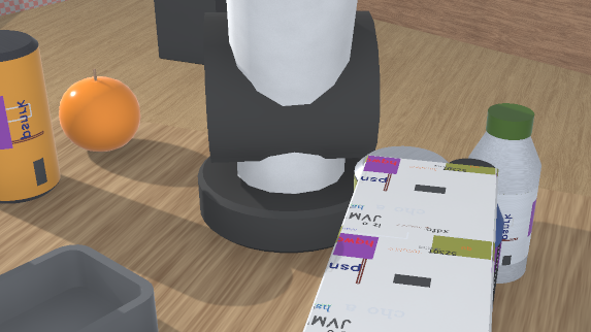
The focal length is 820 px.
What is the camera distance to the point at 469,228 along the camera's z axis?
29.6 cm

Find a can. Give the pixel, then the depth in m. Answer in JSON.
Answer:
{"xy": [3, 114], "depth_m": 0.626}

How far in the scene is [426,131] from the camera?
2.706m

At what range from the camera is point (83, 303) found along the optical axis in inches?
21.23

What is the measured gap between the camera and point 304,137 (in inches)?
22.53

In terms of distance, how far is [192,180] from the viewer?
0.695m

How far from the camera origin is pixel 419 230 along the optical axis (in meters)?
0.295
